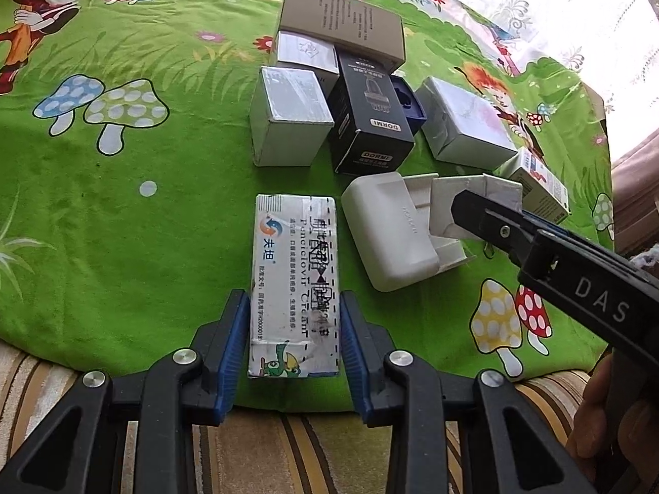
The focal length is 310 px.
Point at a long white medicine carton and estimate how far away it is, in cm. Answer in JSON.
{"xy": [294, 286], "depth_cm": 11.2}
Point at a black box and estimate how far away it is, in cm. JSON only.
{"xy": [370, 122], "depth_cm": 16.3}
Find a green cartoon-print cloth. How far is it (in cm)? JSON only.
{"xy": [104, 220], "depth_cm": 13.6}
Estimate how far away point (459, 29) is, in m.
0.423
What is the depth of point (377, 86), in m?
0.183
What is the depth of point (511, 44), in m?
0.443
